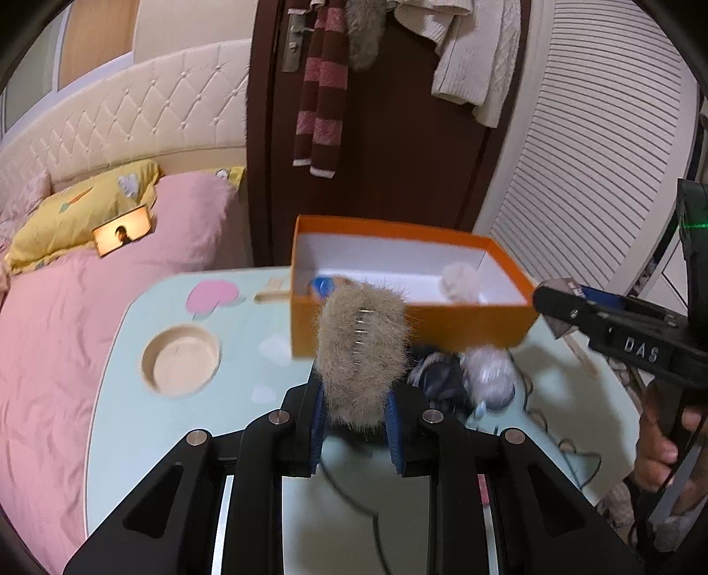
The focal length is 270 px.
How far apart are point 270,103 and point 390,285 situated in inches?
25.40

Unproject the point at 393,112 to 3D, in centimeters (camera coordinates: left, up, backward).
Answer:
(-11.5, 52.7, -63.5)

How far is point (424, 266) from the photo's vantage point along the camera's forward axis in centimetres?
32.3

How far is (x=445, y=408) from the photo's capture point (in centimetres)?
15.3

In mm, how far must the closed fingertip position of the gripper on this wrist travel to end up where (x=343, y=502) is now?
94

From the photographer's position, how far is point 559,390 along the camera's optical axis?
21.9 cm

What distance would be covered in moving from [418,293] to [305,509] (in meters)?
0.25

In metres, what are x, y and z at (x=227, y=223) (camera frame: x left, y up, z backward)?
(0.307, 0.183, -0.596)

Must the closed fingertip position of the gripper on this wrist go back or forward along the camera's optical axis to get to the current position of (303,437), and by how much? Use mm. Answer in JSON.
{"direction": "back", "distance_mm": 62}

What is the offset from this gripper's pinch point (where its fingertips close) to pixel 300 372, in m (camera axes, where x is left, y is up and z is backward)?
(0.042, -0.024, -0.077)

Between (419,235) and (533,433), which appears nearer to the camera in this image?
(533,433)

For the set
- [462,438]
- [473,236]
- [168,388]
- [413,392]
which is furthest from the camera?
[473,236]

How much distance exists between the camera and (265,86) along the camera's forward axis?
0.53 m

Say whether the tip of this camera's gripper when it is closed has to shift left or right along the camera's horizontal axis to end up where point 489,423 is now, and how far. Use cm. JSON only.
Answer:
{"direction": "right", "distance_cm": 11.4}

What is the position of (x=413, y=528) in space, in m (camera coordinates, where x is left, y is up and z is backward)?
(-0.039, -0.147, -0.124)

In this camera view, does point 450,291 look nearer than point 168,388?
No

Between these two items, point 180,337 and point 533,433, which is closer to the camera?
point 533,433

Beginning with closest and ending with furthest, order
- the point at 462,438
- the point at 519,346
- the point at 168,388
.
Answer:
the point at 462,438 → the point at 168,388 → the point at 519,346

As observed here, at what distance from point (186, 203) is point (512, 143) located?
0.97 m

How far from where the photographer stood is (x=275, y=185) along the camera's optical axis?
0.76 m

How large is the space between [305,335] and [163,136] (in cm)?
82.7

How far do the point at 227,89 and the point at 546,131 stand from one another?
3.017ft

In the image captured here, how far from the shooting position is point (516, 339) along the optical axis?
0.820 ft

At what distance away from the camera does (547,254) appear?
0.62 metres

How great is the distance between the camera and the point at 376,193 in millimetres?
821

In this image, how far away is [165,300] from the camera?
23.9 cm

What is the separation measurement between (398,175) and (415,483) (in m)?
0.82
